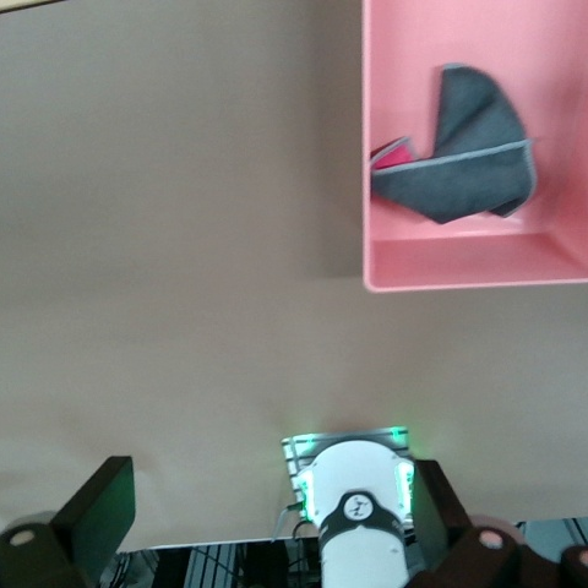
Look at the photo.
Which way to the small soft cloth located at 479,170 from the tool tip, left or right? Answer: right
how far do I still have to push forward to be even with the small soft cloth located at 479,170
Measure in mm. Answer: 364 mm
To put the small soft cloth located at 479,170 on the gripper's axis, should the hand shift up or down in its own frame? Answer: up
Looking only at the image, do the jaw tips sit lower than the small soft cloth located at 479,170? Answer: yes
